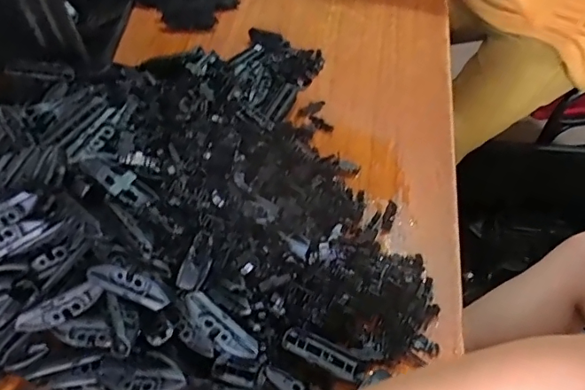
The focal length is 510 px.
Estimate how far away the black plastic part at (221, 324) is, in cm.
39.8
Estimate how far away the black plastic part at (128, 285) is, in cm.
40.7
